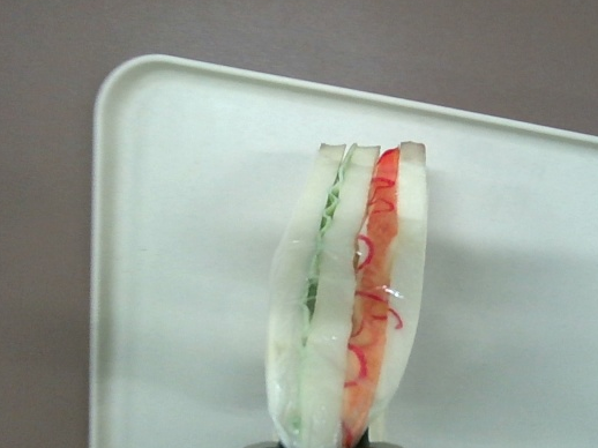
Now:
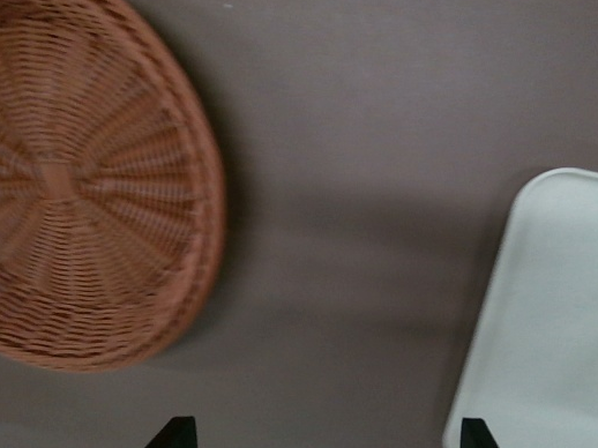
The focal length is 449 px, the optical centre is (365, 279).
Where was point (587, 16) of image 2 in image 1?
out of view
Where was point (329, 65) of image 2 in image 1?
out of view
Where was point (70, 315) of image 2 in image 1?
out of view
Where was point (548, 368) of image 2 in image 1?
[215, 356]
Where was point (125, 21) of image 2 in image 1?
out of view
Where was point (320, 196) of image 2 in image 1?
out of view
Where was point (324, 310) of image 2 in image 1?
out of view
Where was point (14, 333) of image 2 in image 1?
out of view
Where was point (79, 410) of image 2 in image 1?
out of view
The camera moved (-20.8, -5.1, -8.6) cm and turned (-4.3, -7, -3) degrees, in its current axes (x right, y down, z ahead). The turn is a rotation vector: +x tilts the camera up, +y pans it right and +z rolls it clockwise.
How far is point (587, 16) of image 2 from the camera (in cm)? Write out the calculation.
Same point in image 1: out of view, so can't triangulate
Depth by eye ~ 28.5 cm
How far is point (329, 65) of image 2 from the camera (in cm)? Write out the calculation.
Same point in image 1: out of view, so can't triangulate
Depth by eye ~ 31.1 cm
